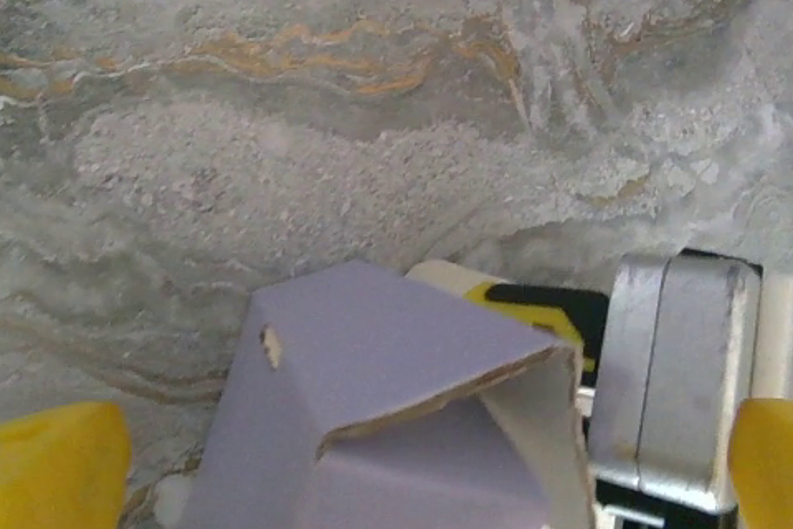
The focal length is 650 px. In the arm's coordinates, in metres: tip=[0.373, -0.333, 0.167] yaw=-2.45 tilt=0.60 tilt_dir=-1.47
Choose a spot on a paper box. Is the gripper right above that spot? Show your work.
Paper box: at (379, 458)
Going straight down, the gripper lands at: (280, 311)
Gap right in the image ≈ -0.004 m
Gap up in the image ≈ -0.005 m
Image right, in the arm's axes = (cos(yaw), sin(yaw)) = (cos(-2.45), sin(-2.45)) = (-0.770, -0.638)
Image up, in the arm's axes = (-sin(yaw), cos(yaw)) = (0.638, -0.770)
Move = gap right × image right + gap up × image up = -0.004 × (-0.770, -0.638) + (-0.005) × (0.638, -0.770) = (0.000, 0.006) m
Target = tip + move = (0.373, -0.333) + (0.000, 0.006) = (0.373, -0.327) m
Distance to move = √(0.000² + 0.006²) = 0.006 m
Lined up (within 0.02 m)? 0.006 < 0.02, so yes
